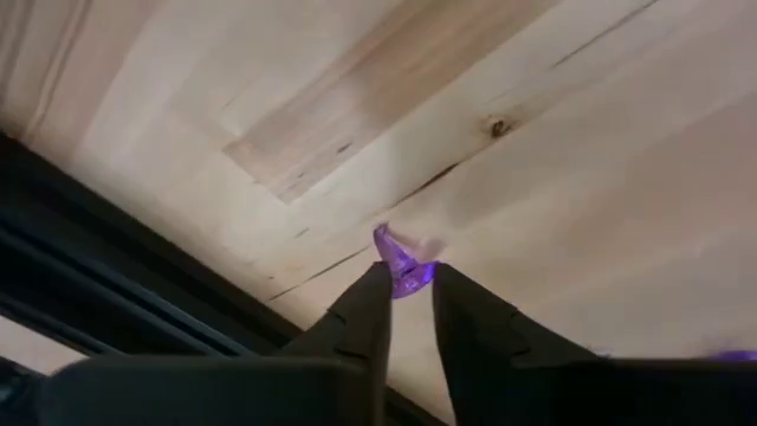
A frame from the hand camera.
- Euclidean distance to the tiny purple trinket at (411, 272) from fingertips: 1.7 cm
